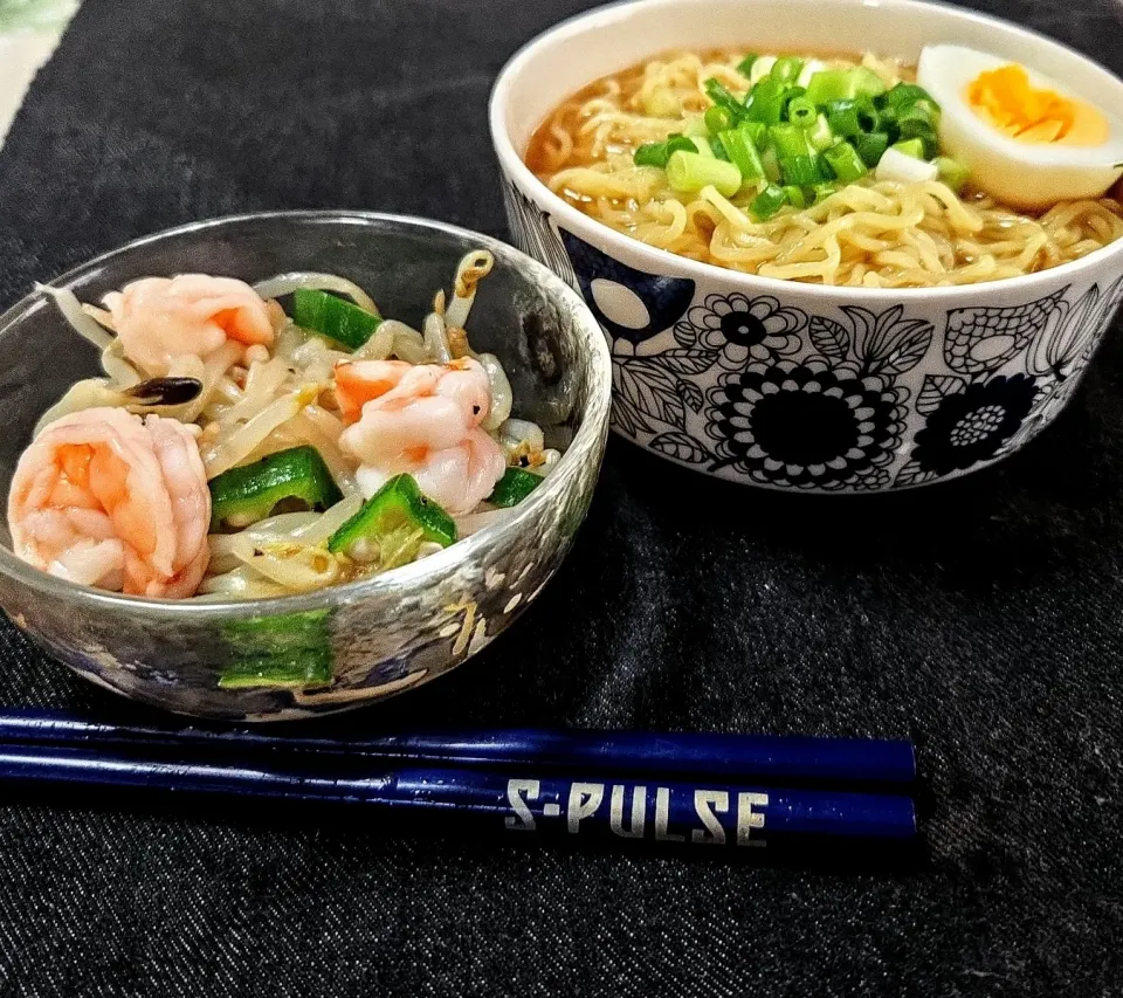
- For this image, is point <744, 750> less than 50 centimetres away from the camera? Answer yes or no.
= Yes
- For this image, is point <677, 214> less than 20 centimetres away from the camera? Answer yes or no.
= No
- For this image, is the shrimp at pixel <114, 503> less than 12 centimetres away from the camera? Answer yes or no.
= No
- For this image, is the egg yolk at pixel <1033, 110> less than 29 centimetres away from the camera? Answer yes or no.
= No
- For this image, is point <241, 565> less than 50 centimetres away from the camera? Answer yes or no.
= Yes
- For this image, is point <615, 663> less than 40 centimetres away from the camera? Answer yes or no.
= Yes
